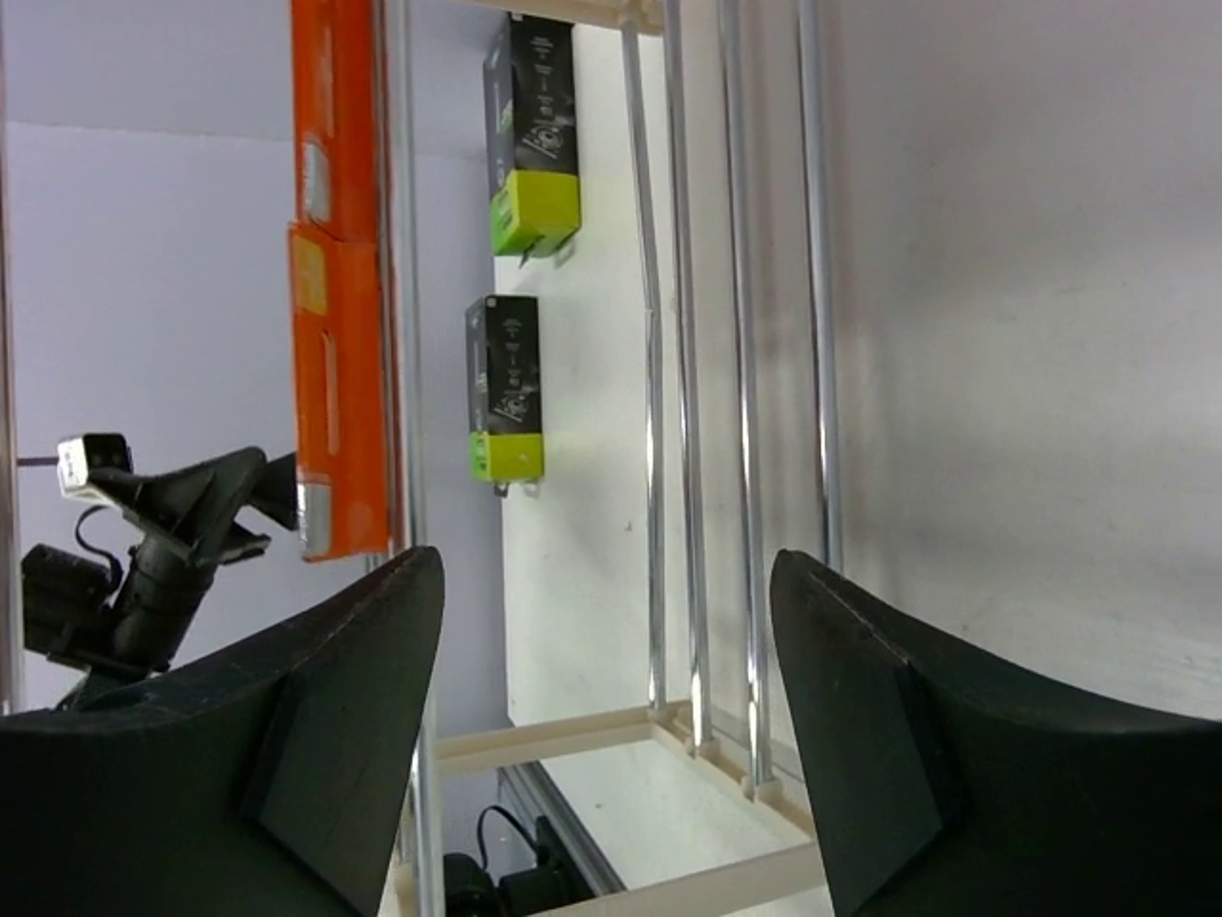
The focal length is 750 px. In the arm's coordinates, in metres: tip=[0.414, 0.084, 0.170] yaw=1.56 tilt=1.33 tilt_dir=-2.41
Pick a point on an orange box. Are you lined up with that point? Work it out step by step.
Orange box: pixel (337, 295)
Spot straight below the gripper: (1142, 513)
Offset right in the image ≈ -0.104 m
Offset up in the image ≈ 0.062 m
Image right, in the arm's axes = (cos(yaw), sin(yaw)) = (cos(1.56), sin(1.56)) = (0.011, 1.000)
Image up, in the arm's axes = (-sin(yaw), cos(yaw)) = (-1.000, 0.011)
Move = offset right × image right + offset up × image up = -0.104 × (0.011, 1.000) + 0.062 × (-1.000, 0.011) = (-0.063, -0.103) m
Target = tip + move = (0.414, 0.084) + (-0.063, -0.103) = (0.351, -0.019) m
Distance to move = √((-0.063)² + (-0.103)²) = 0.121 m
Lined up (within 0.02 m)? 0.121 ≥ 0.02, so no
